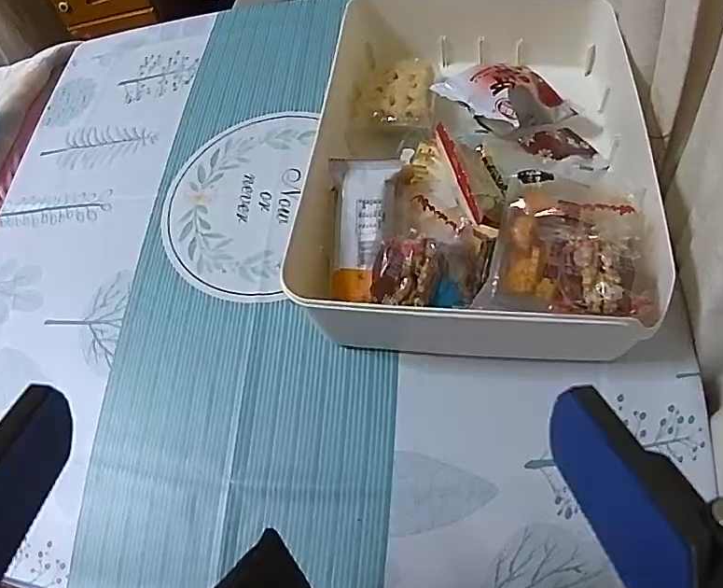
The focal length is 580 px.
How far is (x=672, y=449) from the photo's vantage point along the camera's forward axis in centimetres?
34.5

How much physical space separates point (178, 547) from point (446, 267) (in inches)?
10.58

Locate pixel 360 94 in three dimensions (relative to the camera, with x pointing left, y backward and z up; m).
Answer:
(-0.001, -0.479, 0.174)

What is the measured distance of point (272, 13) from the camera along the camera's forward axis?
0.620m

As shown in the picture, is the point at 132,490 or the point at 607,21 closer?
the point at 132,490

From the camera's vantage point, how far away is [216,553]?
1.171 ft

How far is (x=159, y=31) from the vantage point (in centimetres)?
64.3

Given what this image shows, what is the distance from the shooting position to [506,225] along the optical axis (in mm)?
361

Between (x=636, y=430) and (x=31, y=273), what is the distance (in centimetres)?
54.0

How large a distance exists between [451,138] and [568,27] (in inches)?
9.14

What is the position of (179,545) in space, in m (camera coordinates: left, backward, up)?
(0.123, -0.362, -0.181)

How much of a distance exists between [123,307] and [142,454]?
0.435 feet

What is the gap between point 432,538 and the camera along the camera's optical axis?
1.138ft

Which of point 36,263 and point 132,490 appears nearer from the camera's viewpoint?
point 132,490

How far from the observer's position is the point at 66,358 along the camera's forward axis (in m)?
0.442

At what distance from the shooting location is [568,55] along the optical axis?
1.616 feet

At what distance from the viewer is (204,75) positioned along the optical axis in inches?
23.00

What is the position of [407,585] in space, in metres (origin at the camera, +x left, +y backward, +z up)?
(-0.032, -0.334, -0.189)

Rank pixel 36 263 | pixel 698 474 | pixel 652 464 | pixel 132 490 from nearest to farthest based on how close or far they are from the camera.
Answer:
pixel 652 464
pixel 698 474
pixel 132 490
pixel 36 263

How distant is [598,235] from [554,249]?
0.030m

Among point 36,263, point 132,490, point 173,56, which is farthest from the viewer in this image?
point 173,56

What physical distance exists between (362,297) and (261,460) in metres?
0.135
